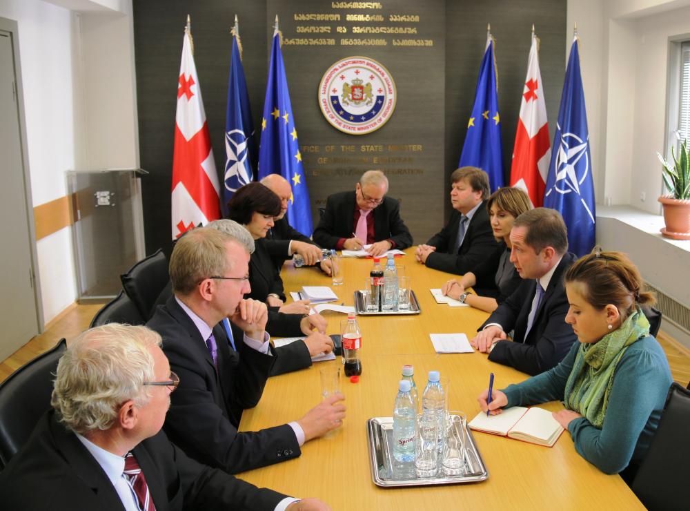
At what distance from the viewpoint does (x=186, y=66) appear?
6156mm

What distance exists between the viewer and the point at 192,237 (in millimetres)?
2389

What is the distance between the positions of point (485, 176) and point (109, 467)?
360 centimetres

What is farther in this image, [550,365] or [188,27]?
[188,27]

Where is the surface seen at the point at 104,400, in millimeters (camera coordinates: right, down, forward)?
(-530, 318, 1517)

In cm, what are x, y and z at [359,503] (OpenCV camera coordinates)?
(4, 68, 190)

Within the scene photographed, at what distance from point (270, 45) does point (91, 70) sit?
1.66 metres

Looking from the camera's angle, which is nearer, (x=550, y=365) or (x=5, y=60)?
(x=550, y=365)

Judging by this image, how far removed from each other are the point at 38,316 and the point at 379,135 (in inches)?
132

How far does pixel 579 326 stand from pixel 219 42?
5.15m

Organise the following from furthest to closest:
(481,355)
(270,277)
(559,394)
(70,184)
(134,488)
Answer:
1. (70,184)
2. (270,277)
3. (481,355)
4. (559,394)
5. (134,488)

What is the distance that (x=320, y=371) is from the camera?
8.38 ft

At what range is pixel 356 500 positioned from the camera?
191cm

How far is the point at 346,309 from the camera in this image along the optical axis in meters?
3.62

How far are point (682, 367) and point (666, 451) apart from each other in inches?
119

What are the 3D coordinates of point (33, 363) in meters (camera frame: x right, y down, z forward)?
(-0.91, 0.31, 2.01)

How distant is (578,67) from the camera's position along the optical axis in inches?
240

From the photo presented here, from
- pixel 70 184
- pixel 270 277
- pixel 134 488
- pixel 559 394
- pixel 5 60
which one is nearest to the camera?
pixel 134 488

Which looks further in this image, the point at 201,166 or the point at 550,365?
the point at 201,166

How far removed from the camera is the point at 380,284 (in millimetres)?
3646

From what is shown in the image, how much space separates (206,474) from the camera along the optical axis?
78.0 inches

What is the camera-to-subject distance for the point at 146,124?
6.56m

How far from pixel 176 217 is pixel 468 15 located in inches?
130
